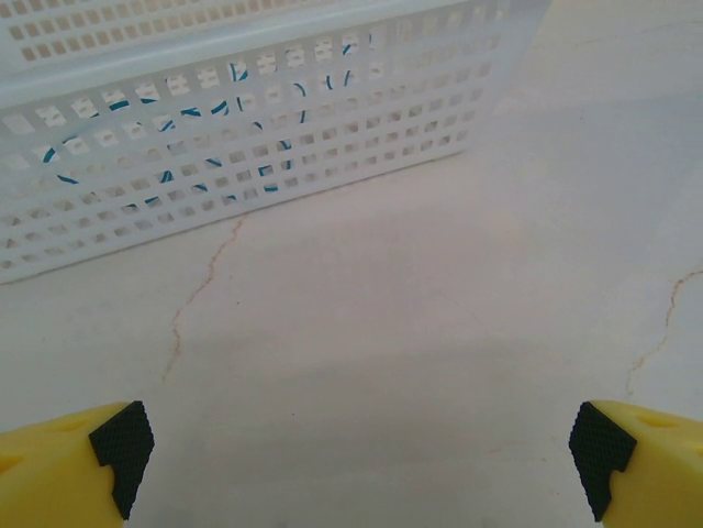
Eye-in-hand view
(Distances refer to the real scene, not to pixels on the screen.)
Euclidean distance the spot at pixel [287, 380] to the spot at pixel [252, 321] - 33 mm
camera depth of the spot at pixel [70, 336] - 192 mm
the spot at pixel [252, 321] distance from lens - 189 mm
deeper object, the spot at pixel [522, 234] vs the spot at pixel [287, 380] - The spot at pixel [522, 234]
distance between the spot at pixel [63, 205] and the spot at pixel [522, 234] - 205 mm
